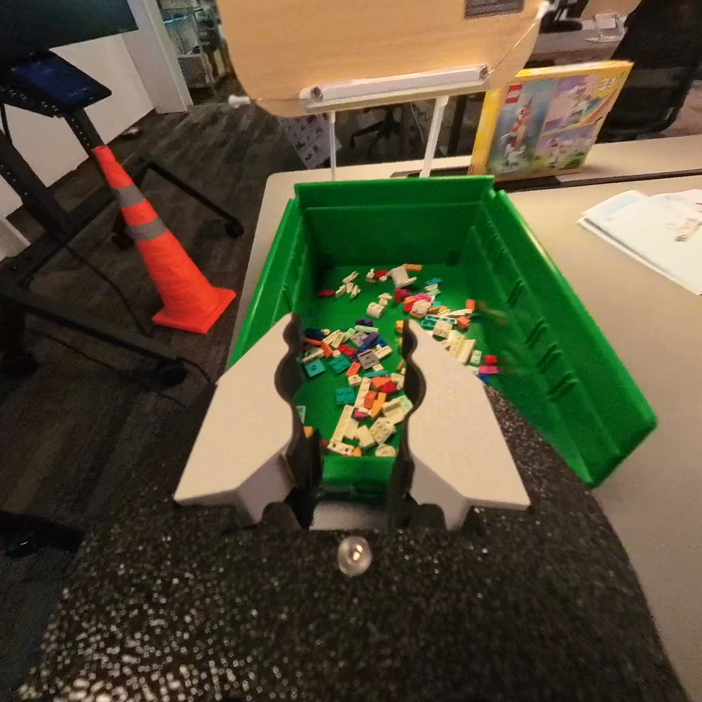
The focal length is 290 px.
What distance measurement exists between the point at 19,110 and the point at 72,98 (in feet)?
7.928

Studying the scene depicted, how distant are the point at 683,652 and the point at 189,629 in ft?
0.862

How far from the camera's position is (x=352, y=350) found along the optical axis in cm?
29.2

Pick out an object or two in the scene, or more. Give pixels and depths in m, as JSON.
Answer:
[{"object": "deep green plastic bin", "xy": [539, 304], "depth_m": 0.218}, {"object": "small loose lego bricks", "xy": [374, 374], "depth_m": 0.272}, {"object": "yellow lego box", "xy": [547, 117], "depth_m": 0.457}, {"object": "orange cone", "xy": [159, 258], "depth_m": 1.187}, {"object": "grey table", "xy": [645, 342], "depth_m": 0.290}]

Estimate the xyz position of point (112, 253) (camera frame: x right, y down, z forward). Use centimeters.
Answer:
(-149.7, -61.1, 184.6)

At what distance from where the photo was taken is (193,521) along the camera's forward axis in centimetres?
5.8

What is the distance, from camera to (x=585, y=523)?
5.8 cm

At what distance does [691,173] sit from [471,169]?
0.371 metres

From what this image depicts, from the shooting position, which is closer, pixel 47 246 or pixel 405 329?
pixel 405 329

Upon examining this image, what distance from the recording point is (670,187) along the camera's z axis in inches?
18.90

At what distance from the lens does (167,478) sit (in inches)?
2.57

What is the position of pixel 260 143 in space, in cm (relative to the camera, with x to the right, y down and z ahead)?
(-91.8, -211.0, 300.1)

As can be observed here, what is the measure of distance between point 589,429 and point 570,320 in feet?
0.221

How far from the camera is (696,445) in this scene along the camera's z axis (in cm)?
22.6

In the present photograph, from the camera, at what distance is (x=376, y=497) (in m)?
0.208

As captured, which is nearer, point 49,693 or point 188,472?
point 49,693

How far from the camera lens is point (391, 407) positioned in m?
0.246

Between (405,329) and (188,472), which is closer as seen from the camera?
(188,472)
